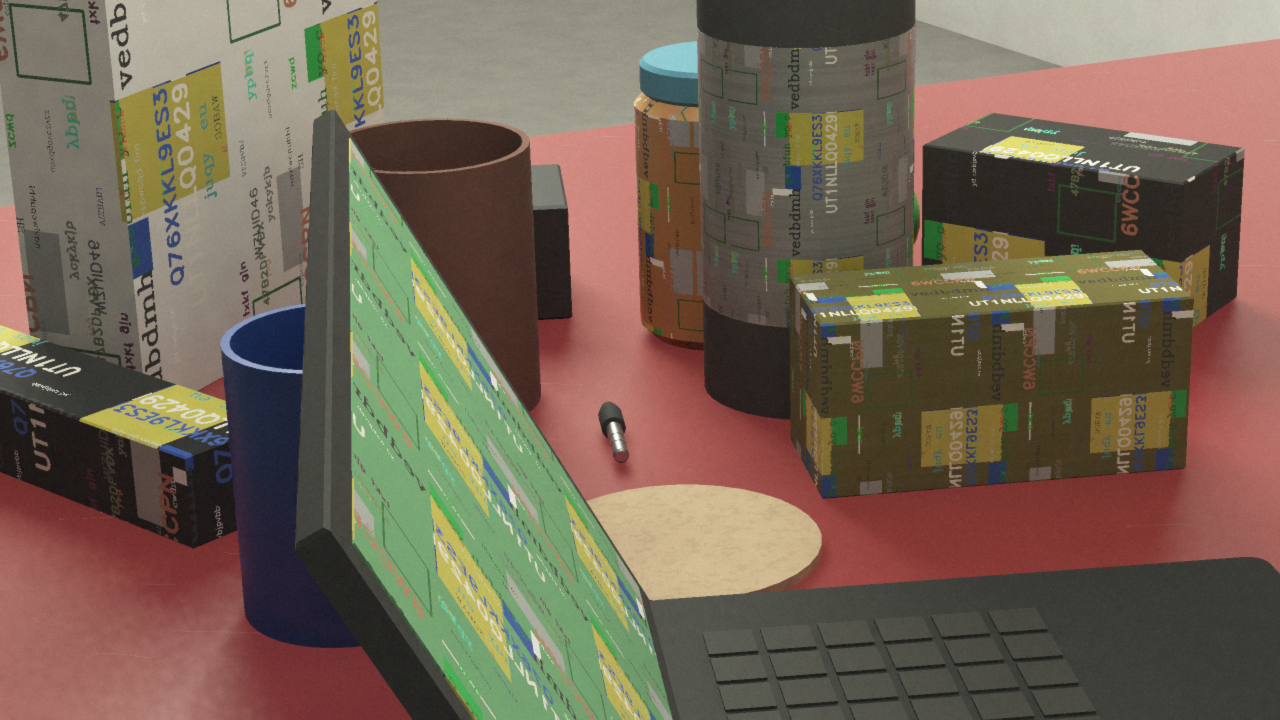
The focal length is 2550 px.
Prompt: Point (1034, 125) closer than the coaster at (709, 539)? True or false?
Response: false

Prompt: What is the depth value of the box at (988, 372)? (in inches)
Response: I'd say 37.7 in.

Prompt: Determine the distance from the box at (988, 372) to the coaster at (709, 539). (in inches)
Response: Approximately 5.0 in.

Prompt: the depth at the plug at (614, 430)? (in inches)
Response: 40.0 in from the camera.

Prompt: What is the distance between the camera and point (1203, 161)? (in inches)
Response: It's roughly 44.3 in from the lens.

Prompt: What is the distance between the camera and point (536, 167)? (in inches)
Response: Around 47.6 in.

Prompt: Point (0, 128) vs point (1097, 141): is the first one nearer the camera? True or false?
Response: false

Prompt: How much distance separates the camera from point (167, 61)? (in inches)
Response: It's roughly 41.1 in from the lens.

